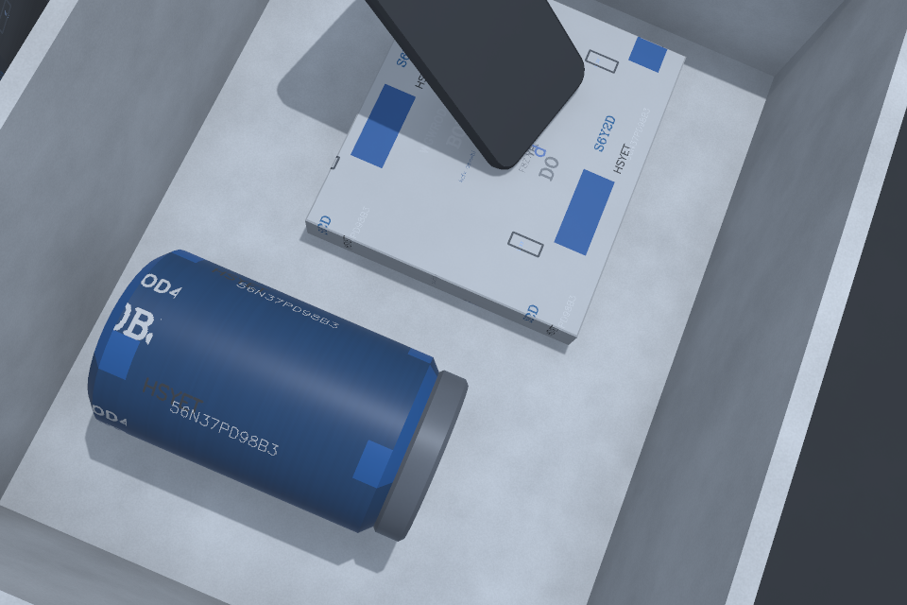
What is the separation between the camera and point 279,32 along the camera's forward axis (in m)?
0.506

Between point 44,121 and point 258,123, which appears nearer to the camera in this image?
point 44,121

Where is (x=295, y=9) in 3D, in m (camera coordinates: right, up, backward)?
(-0.089, 0.165, -0.510)

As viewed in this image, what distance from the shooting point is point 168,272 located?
15.34 inches

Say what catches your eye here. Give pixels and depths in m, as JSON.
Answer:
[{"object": "box", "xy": [487, 215], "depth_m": 0.468}]

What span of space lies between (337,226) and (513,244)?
9.0 cm

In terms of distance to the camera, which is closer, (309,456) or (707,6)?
(309,456)

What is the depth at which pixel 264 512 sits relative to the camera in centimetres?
44.5

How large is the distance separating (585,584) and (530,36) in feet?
0.904

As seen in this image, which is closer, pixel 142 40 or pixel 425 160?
pixel 142 40

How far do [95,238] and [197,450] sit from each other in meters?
0.112

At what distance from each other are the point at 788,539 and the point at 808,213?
189 mm

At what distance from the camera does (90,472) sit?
0.442 m

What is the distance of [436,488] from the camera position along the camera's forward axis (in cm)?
45.5

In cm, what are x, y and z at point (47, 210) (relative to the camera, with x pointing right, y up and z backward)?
(-16.2, 3.7, -36.1)

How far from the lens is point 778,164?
0.443m

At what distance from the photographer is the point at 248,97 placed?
0.495 m

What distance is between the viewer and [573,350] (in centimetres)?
47.9
